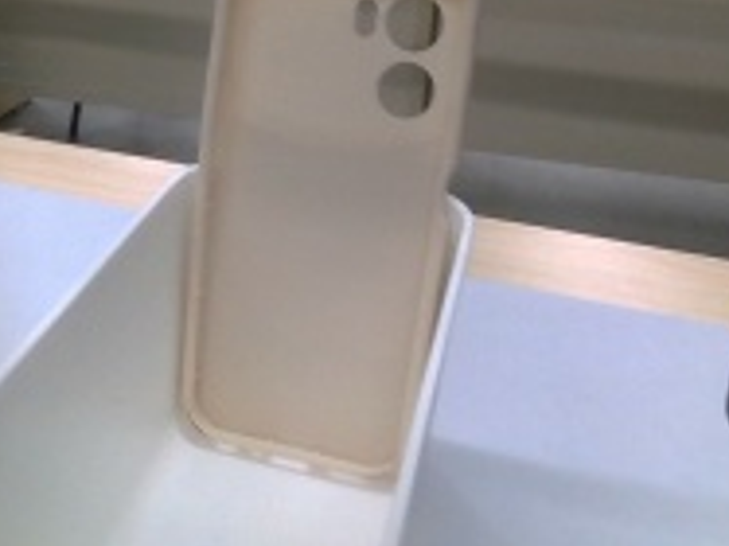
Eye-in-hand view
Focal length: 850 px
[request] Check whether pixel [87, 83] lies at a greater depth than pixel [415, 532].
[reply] Yes.
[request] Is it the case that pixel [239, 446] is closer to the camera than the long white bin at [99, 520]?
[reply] No.
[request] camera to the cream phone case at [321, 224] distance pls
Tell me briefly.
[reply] Around 28.1 centimeters.
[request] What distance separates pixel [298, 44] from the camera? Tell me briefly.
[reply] Looks like 26.6 centimeters.
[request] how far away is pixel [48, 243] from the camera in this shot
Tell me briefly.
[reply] Estimated at 40.9 centimeters.
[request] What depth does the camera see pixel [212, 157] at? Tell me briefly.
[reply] Approximately 27.8 centimeters.
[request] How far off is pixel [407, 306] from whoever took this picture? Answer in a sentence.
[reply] I'd estimate 28.3 centimeters.
